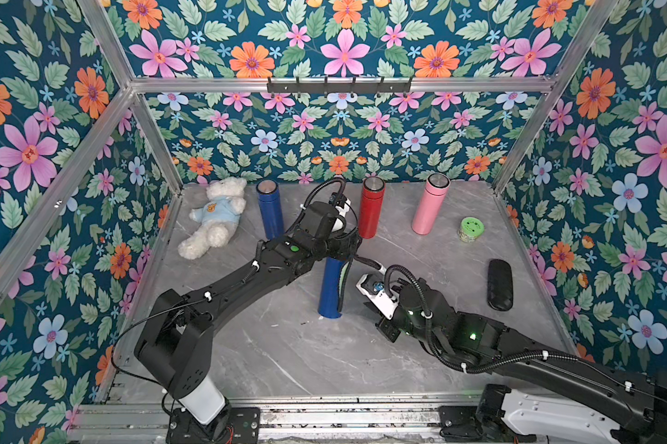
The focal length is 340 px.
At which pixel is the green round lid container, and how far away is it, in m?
(471, 228), 1.045 m
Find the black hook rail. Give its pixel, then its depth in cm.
(297, 88), 93.6 cm
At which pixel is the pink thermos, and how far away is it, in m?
(437, 184), 0.933 m
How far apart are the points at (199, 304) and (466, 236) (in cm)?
85.2
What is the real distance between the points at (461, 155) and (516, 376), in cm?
82.5
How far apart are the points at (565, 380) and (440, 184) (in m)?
0.566
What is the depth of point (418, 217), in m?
1.055
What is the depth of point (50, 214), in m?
0.664
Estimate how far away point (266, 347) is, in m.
0.867
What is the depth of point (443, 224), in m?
1.113
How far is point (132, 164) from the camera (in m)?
1.004
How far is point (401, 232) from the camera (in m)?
1.101
